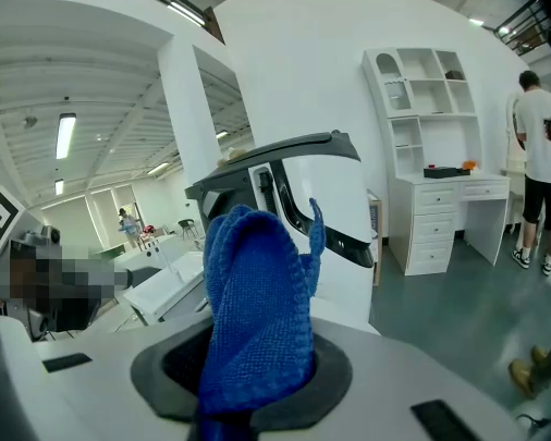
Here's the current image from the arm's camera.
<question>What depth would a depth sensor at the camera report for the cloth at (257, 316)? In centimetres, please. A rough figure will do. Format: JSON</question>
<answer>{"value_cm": 7}</answer>
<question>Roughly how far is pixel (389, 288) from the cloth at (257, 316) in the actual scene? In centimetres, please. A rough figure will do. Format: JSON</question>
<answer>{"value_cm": 151}</answer>
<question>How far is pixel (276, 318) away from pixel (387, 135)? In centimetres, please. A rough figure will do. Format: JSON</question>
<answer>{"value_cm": 182}</answer>
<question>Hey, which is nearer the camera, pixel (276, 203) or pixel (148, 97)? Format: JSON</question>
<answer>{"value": "pixel (276, 203)"}</answer>
